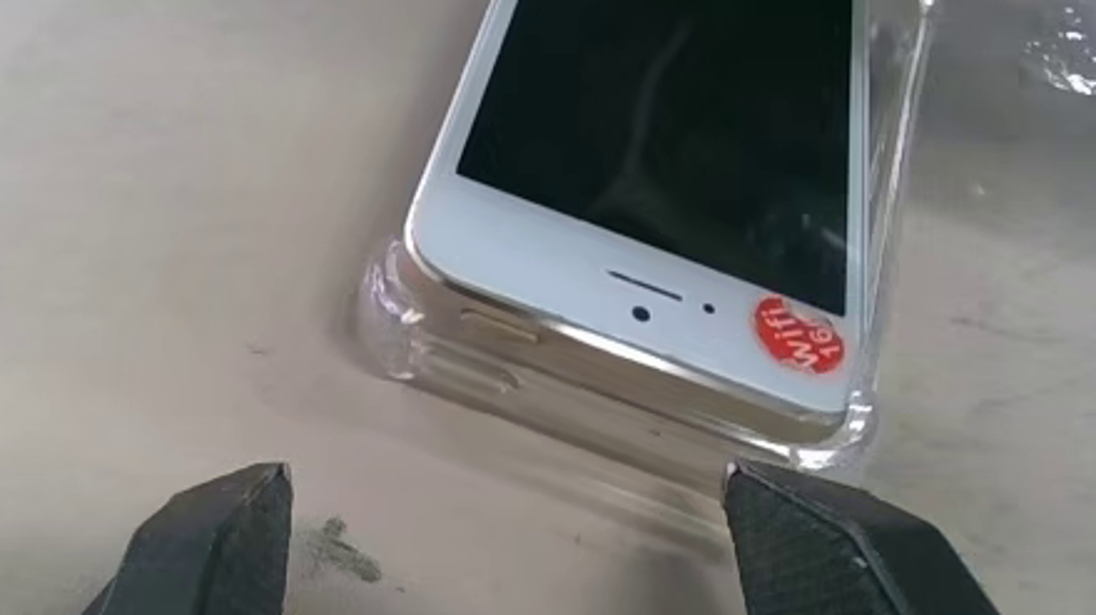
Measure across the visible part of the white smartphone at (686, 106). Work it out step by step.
True size: about 5.5 cm
Opposite edges: (478, 33), (865, 170)
Size in pixels = sqrt((865 - 478)^2 + (170 - 33)^2) = 411 px
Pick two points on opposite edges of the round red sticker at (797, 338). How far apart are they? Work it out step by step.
True size: about 1.1 cm
Opposite edges: (756, 317), (840, 361)
Size in pixels = sqrt((840 - 756)^2 + (361 - 317)^2) = 95 px
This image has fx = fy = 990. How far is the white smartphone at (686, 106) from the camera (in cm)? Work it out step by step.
Distance from the camera = focal length * true size / size in pixels = 990 * 5.5 / 411 = 13.2 cm
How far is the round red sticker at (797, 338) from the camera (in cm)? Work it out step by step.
Distance from the camera = focal length * true size / size in pixels = 990 * 1.1 / 95 = 11.5 cm
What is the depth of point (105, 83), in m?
0.137
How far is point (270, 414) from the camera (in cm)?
10.8
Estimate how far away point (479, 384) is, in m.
0.114
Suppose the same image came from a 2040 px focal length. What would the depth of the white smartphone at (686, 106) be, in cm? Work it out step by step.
Distance from the camera = focal length * true size / size in pixels = 2040 * 5.5 / 411 = 27.3 cm
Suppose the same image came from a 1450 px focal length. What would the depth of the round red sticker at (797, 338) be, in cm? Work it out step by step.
Distance from the camera = focal length * true size / size in pixels = 1450 * 1.1 / 95 = 16.8 cm
